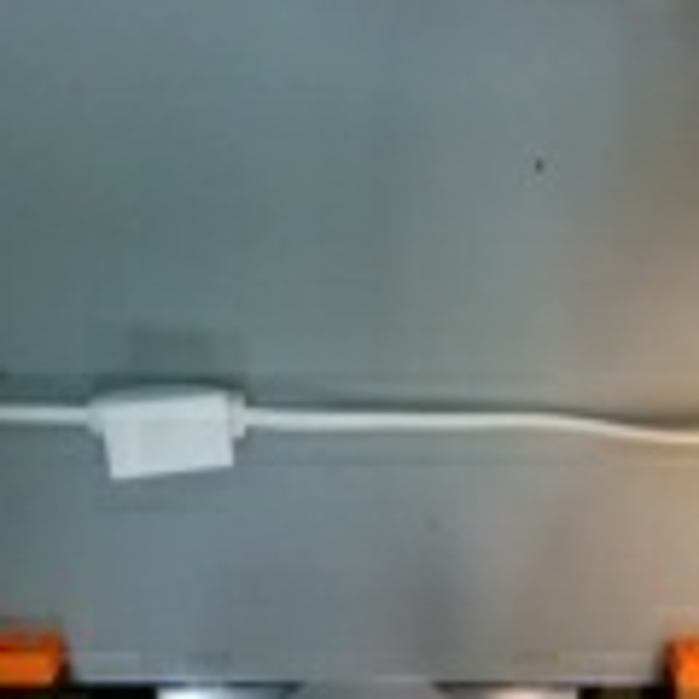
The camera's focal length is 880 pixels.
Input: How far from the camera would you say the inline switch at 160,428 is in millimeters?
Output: 322 mm.
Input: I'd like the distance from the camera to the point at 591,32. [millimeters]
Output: Depth: 299 mm.
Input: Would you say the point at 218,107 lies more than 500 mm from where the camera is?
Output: nope
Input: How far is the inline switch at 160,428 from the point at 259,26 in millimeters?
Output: Best guess: 144 mm.
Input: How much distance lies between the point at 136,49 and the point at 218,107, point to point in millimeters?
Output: It's about 32 mm.
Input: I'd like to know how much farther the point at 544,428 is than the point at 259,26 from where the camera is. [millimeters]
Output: The point at 544,428 is 50 mm farther back.
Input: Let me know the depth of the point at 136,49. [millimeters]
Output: Roughly 303 mm from the viewpoint.
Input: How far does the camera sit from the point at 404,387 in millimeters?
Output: 343 mm from the camera.
